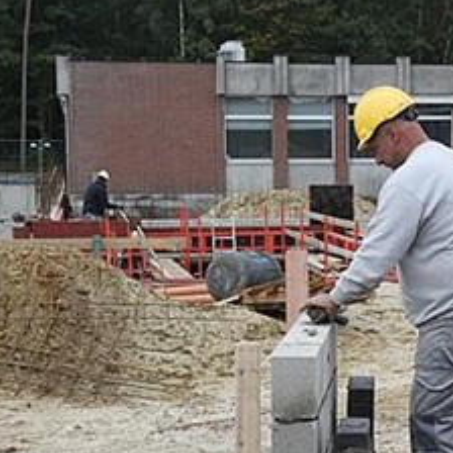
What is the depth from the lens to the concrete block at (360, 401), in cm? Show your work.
Edge pixels: (361, 375), (360, 418)
Real span across the line of sight ≈ 21.1 cm
Apparent span = sqrt((361 - 360)^2 + (418 - 375)^2) = 43 px
Focal length ≈ 1240 px
Depth = focal length * real span / apparent span = 1240 * 21.1 / 43 = 608.5 cm
